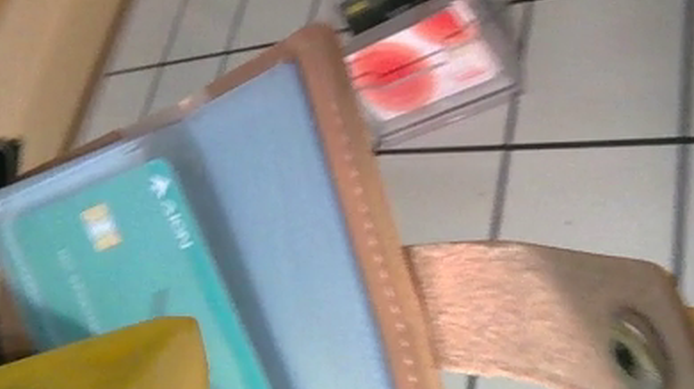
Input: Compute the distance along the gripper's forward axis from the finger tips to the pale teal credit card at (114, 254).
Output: 2.6 inches
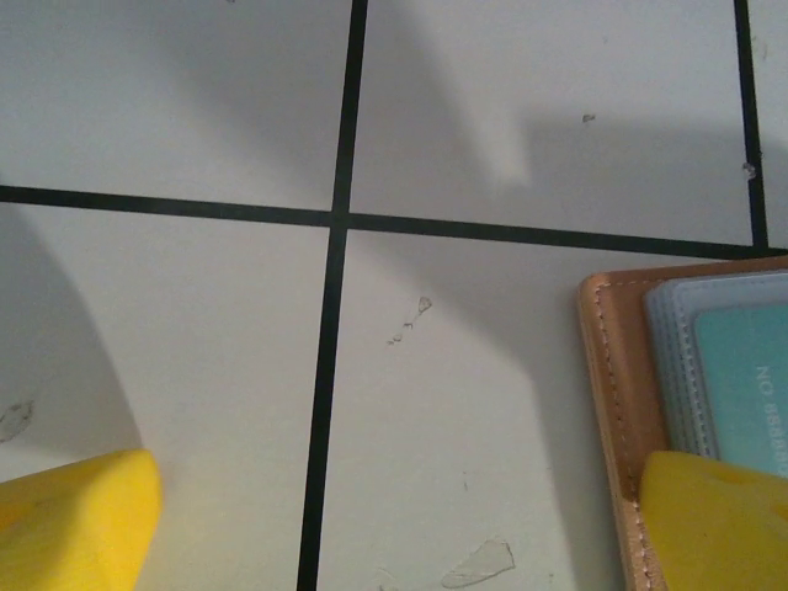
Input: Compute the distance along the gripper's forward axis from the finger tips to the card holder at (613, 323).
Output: 0.9 inches
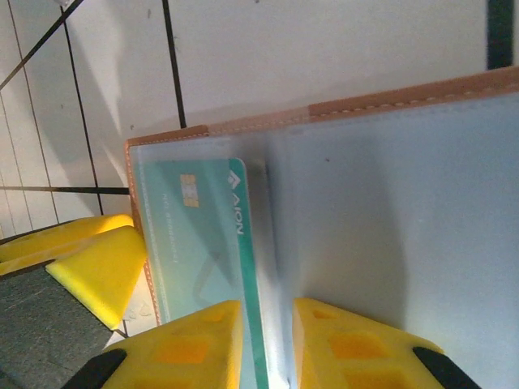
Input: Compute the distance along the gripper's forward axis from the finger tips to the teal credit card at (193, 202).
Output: 1.0 inches
